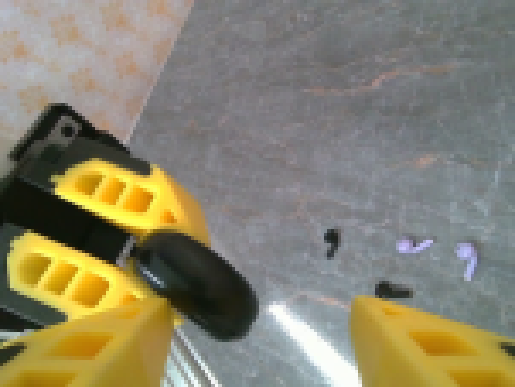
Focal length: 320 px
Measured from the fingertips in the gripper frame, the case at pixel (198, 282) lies 0.02 m left, 0.00 m up and 0.01 m forward.
